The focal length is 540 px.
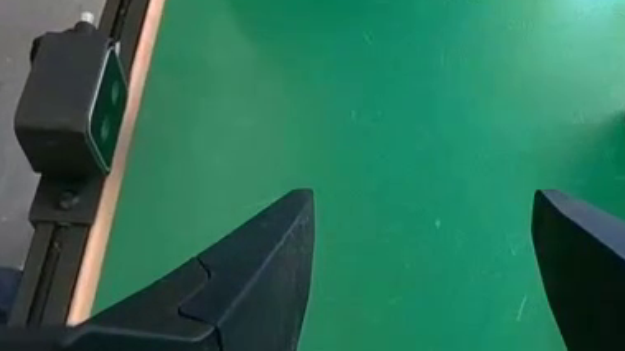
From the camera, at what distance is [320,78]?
0.305 meters

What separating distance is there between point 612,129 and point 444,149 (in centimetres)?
13.3

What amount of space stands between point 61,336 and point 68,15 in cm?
144.4

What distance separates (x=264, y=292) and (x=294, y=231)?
1.5 cm

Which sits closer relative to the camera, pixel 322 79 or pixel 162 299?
pixel 162 299

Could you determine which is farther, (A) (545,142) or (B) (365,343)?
(A) (545,142)

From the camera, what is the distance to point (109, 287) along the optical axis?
23.9 cm

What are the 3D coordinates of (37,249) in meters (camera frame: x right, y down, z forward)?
(-0.112, 0.030, 0.241)

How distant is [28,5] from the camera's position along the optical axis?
1.307 meters

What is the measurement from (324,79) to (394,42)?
59mm

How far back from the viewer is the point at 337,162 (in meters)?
0.285

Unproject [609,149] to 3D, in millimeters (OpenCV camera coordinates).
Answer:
(196, -17, 330)

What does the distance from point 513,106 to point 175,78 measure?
0.666 ft

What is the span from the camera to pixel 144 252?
247 millimetres

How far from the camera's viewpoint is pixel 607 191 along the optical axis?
315 millimetres

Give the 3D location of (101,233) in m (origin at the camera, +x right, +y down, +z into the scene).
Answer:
(-0.090, 0.024, 0.247)

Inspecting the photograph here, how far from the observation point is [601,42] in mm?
373

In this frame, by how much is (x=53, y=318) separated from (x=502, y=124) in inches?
9.88

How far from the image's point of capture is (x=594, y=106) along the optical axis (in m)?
0.343

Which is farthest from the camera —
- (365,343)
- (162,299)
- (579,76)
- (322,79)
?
(579,76)

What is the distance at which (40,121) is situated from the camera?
0.681ft

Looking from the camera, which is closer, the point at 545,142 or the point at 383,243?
the point at 383,243

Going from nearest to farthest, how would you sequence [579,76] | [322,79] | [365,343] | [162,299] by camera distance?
[162,299], [365,343], [322,79], [579,76]
